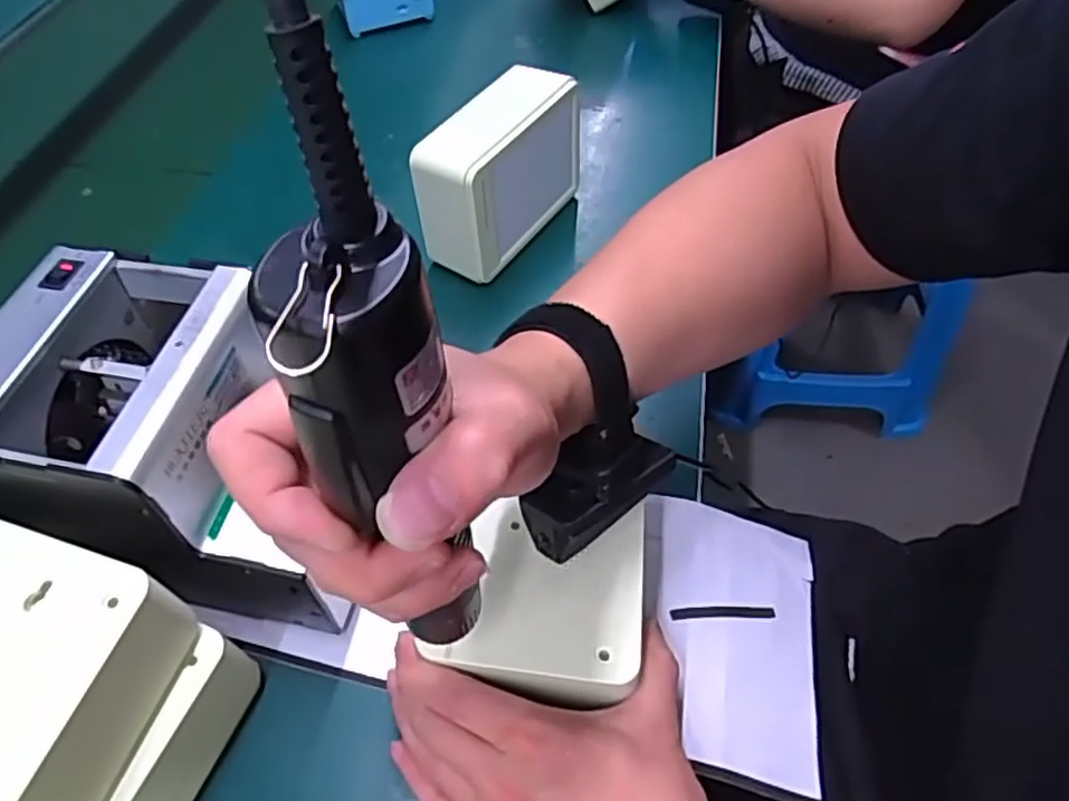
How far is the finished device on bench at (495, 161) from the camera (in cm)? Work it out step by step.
Edge pixels: (578, 91), (424, 246)
Actual span ≈ 16.7 cm
Apparent span = √((578 - 424)² + (246 - 91)²) = 218 px
Focal length ≈ 720 px
Depth = focal length × actual span / apparent span = 720 × 16.7 / 218 = 55.2 cm
